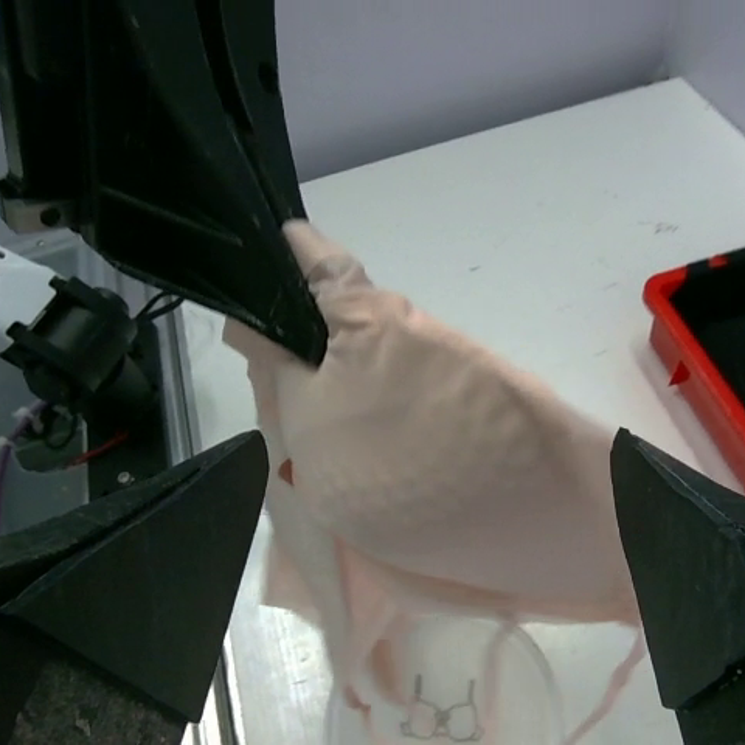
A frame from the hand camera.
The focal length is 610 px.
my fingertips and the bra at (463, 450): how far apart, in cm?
2

